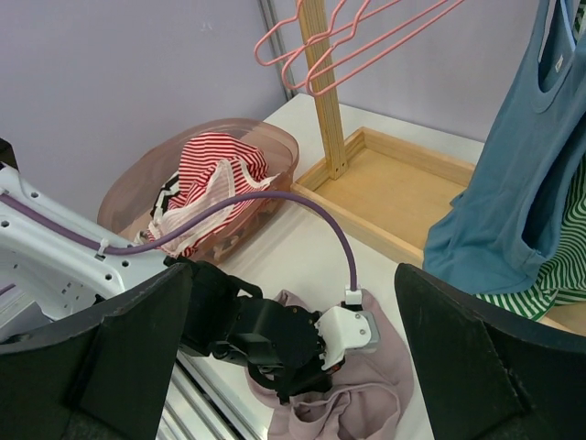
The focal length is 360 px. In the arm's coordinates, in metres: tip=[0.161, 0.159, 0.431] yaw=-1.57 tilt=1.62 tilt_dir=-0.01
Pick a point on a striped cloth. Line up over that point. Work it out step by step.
Striped cloth: pixel (560, 284)
Spot straight below the gripper: below the image
Gap right in the image: about 0.248 m
Gap up in the image: about 0.142 m
Image right, in the arm's axes = (cos(yaw), sin(yaw)) = (cos(-1.57), sin(-1.57)) = (0.001, -1.000)
Image up, in the arm's axes = (-sin(yaw), cos(yaw)) = (1.000, 0.001)
Move = gap right * image right + gap up * image up = 0.248 * (0.001, -1.000) + 0.142 * (1.000, 0.001) = (0.142, -0.248) m
New position = tip + move = (0.161, 0.159) + (0.142, -0.248) = (0.303, -0.089) m
Distance to move = sqrt(0.142^2 + (-0.248)^2) = 0.286 m
Lined up to begin with (within 0.02 m)? 0.286 >= 0.02, so no
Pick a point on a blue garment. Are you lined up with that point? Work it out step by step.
Blue garment: pixel (491, 245)
Spot straight below the gripper: below the image
Gap right in the image: about 0.202 m
Gap up in the image: about 0.223 m
Image right, in the arm's axes = (cos(yaw), sin(yaw)) = (cos(-1.57), sin(-1.57)) = (0.001, -1.000)
Image up, in the arm's axes = (-sin(yaw), cos(yaw)) = (1.000, 0.001)
Move = gap right * image right + gap up * image up = 0.202 * (0.001, -1.000) + 0.223 * (1.000, 0.001) = (0.223, -0.202) m
New position = tip + move = (0.161, 0.159) + (0.223, -0.202) = (0.384, -0.043) m
Distance to move = sqrt(0.223^2 + (-0.202)^2) = 0.301 m
Lined up (within 0.02 m)? 0.301 >= 0.02, so no
